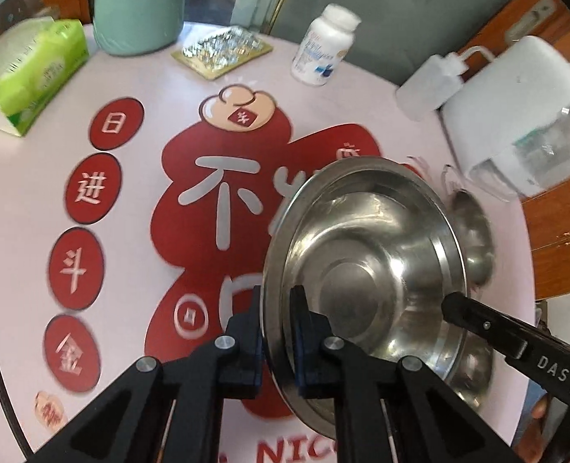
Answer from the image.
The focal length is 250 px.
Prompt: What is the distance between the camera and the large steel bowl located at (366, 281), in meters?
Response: 0.16 m

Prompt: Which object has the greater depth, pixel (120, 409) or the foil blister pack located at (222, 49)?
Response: The foil blister pack located at (222, 49)

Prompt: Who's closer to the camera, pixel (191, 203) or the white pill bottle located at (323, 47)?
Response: Pixel (191, 203)

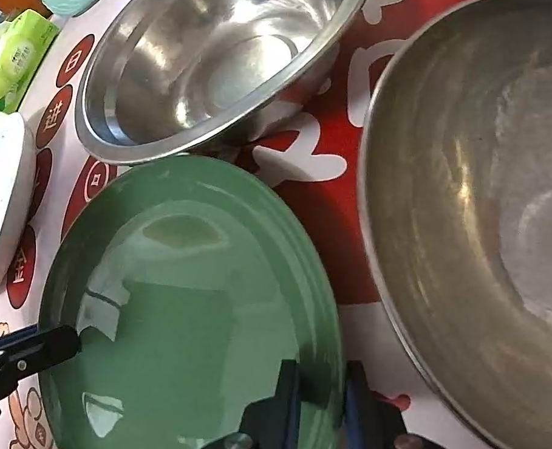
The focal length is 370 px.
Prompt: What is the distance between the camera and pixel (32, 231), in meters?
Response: 0.24 m

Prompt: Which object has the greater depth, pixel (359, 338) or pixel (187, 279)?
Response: Pixel (187, 279)

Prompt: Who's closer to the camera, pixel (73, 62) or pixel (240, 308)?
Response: Pixel (240, 308)

